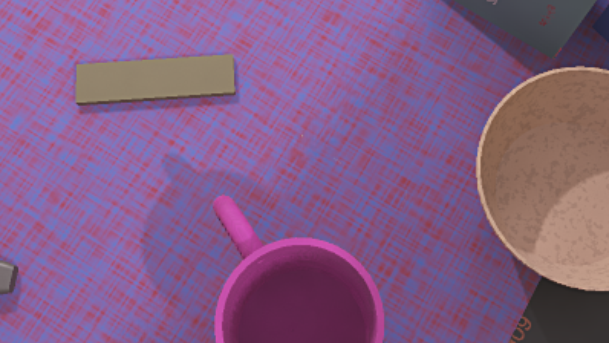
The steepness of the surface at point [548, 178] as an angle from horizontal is 0°.
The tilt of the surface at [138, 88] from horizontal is 0°.
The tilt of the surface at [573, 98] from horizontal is 66°.
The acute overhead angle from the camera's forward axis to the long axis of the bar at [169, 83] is 88°.
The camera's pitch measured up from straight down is 14°.
